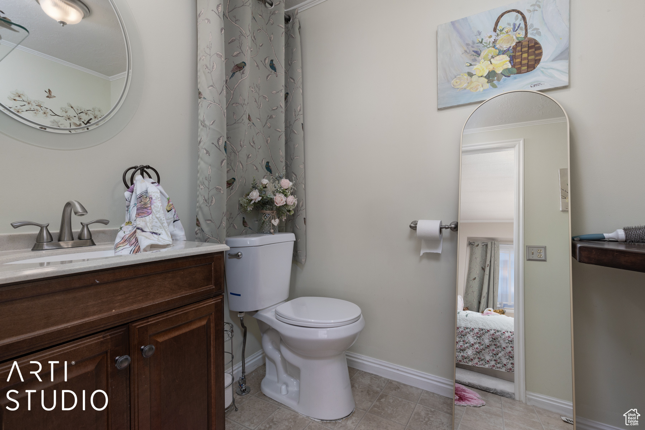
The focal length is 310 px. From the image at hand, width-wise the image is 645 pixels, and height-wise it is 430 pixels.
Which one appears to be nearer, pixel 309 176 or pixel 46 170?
pixel 46 170

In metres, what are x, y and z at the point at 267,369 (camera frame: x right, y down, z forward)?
(-0.32, 0.89, 1.80)

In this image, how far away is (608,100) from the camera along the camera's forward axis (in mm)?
1368

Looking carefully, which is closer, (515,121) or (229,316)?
(515,121)

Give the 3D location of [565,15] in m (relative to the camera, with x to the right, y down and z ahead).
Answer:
(1.11, -0.91, 1.42)

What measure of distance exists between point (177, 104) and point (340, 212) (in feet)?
3.64

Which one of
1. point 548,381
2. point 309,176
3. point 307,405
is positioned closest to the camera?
point 548,381

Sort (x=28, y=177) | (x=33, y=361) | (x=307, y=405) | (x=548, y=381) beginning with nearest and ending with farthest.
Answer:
(x=33, y=361), (x=28, y=177), (x=548, y=381), (x=307, y=405)

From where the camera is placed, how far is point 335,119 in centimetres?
206

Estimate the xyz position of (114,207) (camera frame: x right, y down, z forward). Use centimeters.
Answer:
(-87, -3, 131)

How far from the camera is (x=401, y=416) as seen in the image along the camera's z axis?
5.08 ft

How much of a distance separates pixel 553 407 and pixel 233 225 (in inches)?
68.6

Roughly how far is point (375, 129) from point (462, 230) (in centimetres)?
79

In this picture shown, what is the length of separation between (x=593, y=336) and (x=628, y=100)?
103 cm

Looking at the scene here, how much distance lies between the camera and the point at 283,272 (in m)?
1.85

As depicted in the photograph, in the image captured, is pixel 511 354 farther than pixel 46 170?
Yes

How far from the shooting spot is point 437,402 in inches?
65.4

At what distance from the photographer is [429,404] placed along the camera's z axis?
1.64 m

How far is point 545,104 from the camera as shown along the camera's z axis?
144 cm

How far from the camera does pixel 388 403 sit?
1.65 meters

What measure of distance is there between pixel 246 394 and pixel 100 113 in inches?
61.5

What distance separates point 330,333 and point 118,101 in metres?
1.37

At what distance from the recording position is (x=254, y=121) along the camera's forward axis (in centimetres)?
195
